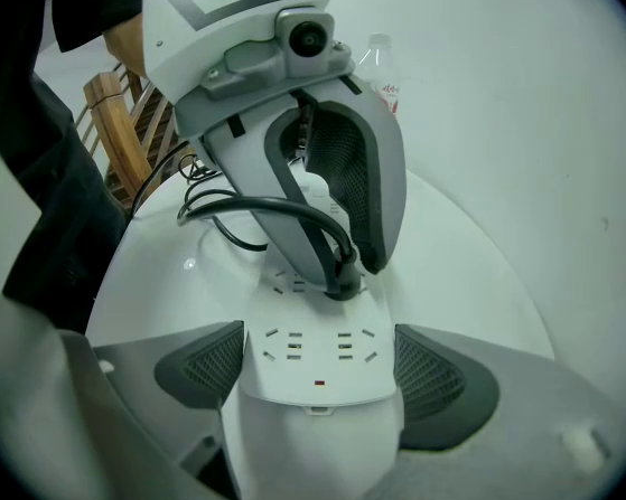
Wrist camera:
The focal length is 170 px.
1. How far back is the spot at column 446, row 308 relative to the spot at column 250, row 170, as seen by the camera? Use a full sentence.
Compared with the spot at column 250, row 170, the spot at column 446, row 308 is farther from the lens by 38 millimetres.
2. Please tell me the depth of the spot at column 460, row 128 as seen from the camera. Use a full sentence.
From the viewpoint of this photo, the spot at column 460, row 128 is 168 millimetres away.
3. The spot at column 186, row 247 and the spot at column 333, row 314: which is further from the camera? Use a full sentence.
Between the spot at column 333, row 314 and the spot at column 186, row 247, the one that lies farther from the camera is the spot at column 186, row 247.
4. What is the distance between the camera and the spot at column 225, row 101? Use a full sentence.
The spot at column 225, row 101 sits 73 millimetres from the camera.
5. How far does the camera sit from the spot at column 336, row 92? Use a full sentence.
In this image, the depth of the spot at column 336, row 92 is roughly 83 millimetres.
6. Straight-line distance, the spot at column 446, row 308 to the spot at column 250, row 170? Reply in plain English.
Straight-line distance, the spot at column 446, row 308 to the spot at column 250, row 170: 187 millimetres.
